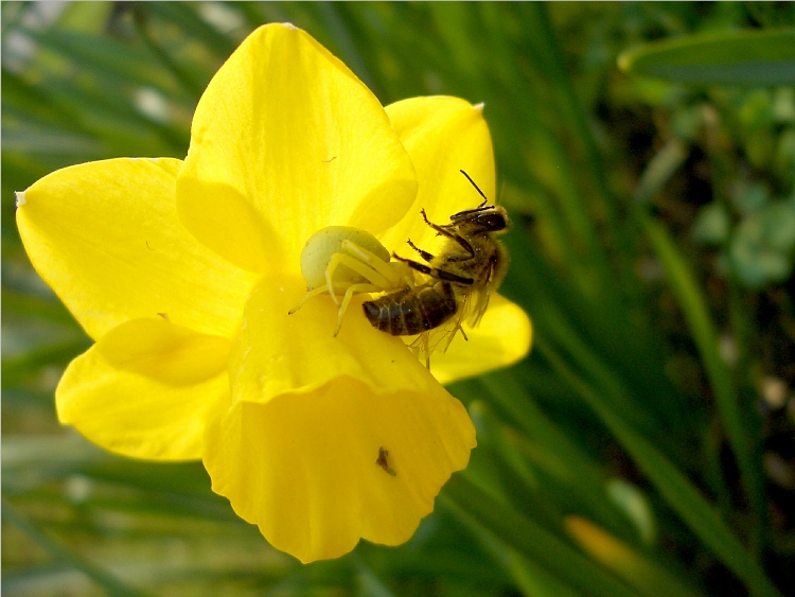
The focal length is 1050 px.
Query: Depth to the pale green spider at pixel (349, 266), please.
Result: 9 centimetres
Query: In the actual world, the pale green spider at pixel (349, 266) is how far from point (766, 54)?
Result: 5 centimetres
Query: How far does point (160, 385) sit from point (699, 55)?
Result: 7 centimetres
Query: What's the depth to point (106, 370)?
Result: 9 centimetres
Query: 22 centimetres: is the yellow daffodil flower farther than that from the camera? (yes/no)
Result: no
